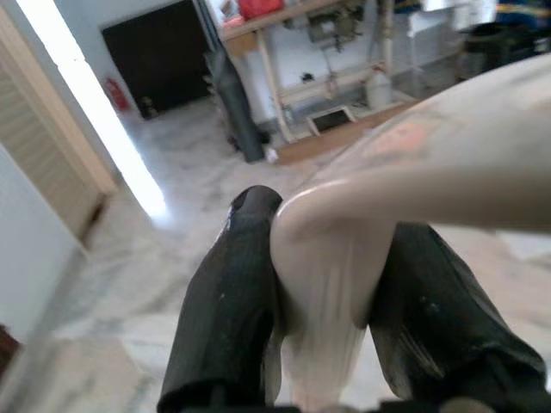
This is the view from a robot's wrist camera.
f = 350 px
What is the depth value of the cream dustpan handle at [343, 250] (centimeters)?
Roughly 5.9 centimeters
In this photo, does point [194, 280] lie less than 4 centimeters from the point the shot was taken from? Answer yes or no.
No
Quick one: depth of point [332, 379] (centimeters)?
Roughly 9.6 centimeters
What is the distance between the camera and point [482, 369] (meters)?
Roughly 0.066 meters
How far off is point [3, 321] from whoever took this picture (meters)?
Roughly 1.074 meters
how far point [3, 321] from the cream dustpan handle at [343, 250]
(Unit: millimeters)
Roughly 1383 millimeters
